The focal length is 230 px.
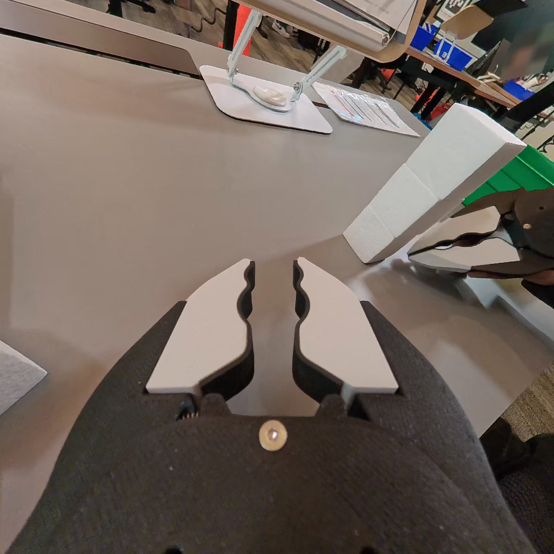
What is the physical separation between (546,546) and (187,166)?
0.458 meters

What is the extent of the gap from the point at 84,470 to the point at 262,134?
407mm

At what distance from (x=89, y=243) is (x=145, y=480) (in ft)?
0.628

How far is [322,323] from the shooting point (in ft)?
0.272

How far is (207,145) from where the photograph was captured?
0.297m

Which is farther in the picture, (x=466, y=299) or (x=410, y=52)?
(x=410, y=52)

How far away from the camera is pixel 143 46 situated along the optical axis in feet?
1.263

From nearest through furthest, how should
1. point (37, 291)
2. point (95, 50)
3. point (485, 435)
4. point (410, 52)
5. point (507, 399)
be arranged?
1. point (37, 291)
2. point (507, 399)
3. point (485, 435)
4. point (95, 50)
5. point (410, 52)

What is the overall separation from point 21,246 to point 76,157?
0.351 feet

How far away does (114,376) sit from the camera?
66mm

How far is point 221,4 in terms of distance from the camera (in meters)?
3.486

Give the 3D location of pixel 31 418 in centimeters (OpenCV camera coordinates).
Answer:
(-12.7, 7.3, 12.0)

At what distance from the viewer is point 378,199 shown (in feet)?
0.785

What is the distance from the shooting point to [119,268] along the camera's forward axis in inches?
6.94

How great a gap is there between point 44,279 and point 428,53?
3063 millimetres

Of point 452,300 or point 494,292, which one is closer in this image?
point 452,300

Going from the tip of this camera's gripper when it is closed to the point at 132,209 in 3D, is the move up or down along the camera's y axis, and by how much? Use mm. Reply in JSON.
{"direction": "up", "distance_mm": 51}

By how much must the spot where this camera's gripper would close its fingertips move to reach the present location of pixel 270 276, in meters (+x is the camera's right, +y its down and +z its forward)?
(-0.004, 0.009, 0.075)

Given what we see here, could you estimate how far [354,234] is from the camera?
274 millimetres

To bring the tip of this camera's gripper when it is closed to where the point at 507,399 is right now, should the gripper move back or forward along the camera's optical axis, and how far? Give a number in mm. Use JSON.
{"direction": "forward", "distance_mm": 88}

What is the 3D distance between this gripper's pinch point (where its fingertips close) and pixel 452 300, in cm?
26.8

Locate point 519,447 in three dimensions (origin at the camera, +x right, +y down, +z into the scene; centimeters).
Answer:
(27.1, 19.1, 26.0)

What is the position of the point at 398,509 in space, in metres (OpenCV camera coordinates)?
(0.021, 0.040, 0.040)

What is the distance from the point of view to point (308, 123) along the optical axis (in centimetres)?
43.0

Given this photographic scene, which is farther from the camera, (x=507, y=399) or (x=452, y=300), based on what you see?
(x=452, y=300)

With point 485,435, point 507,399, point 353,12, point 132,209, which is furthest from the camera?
point 353,12

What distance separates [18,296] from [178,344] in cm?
14.9
